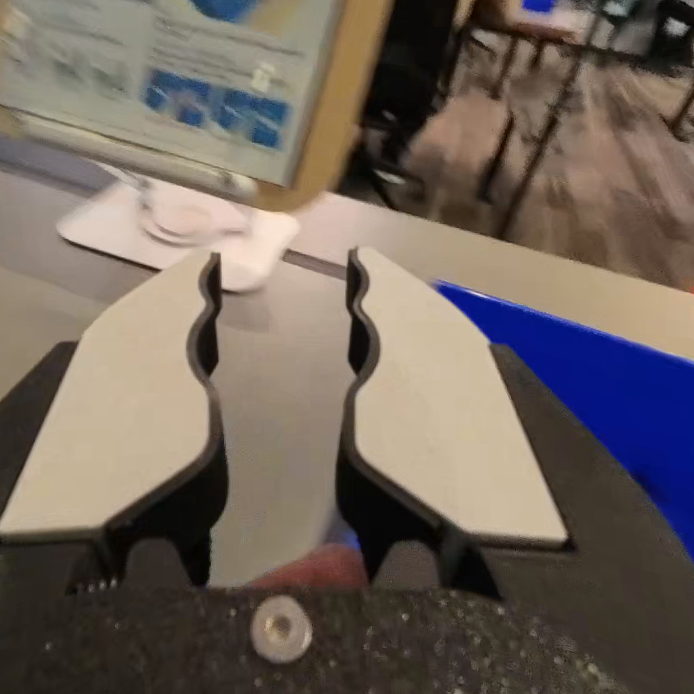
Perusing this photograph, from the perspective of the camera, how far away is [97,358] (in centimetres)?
8.4

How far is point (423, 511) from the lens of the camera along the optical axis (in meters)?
0.07

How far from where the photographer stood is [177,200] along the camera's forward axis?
0.55m

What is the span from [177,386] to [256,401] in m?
0.31

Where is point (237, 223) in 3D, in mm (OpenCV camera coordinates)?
(-129, -144, 539)

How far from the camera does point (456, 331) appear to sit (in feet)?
0.33

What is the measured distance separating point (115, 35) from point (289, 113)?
0.16 m

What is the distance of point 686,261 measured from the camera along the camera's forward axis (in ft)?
7.51

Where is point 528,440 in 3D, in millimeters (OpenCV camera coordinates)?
(26, 13, 80)

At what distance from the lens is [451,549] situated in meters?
0.07

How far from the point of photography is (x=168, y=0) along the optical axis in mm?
343

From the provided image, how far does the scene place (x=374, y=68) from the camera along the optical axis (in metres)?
1.66

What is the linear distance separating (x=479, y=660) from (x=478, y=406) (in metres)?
0.04

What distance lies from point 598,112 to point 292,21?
14.223ft

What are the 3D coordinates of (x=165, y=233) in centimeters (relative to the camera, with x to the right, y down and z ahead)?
(-19.9, -12.5, 49.9)

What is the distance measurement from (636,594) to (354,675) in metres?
0.04

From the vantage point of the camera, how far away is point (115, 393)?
78mm
